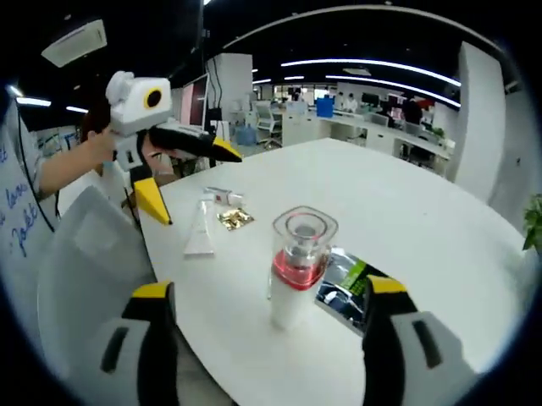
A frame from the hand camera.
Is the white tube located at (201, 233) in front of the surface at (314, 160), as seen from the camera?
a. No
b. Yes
b.
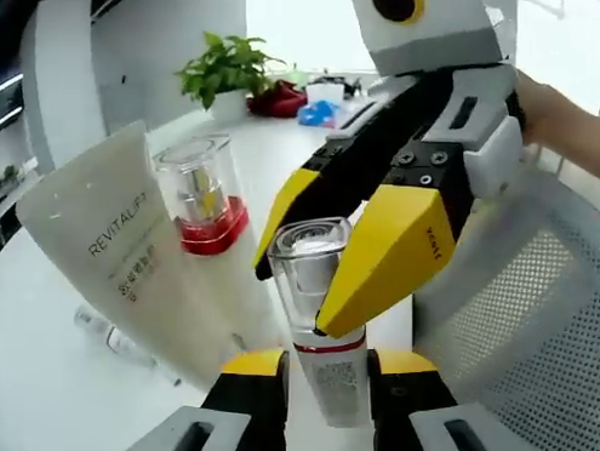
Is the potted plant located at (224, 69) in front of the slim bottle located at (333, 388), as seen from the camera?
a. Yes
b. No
b.
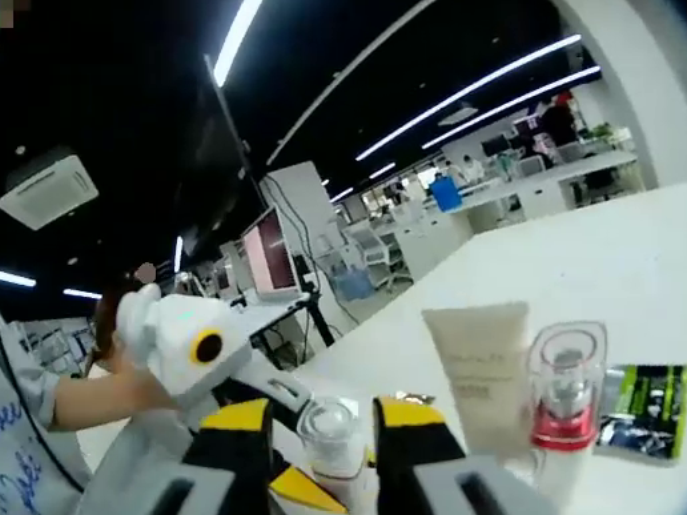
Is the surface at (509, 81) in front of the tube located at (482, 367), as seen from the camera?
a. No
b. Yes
a.
